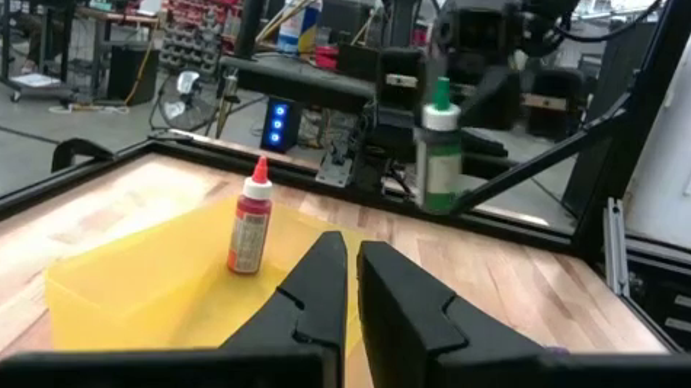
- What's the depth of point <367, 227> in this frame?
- 808 mm.
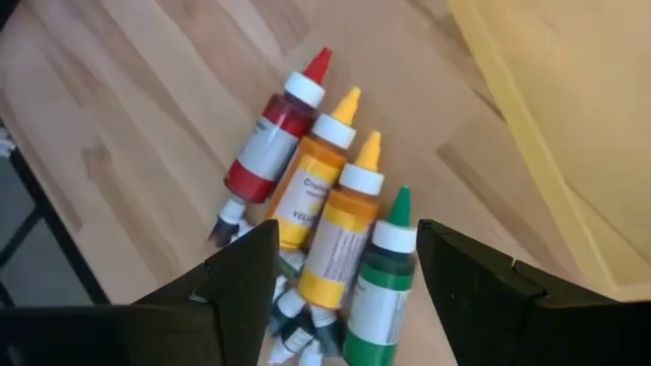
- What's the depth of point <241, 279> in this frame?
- 67 mm.
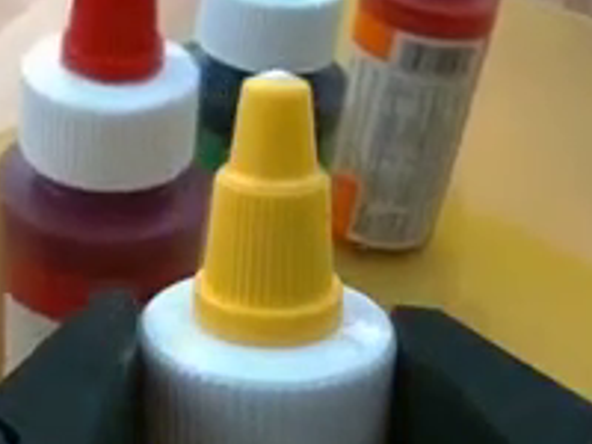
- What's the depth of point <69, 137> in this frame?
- 131 mm.
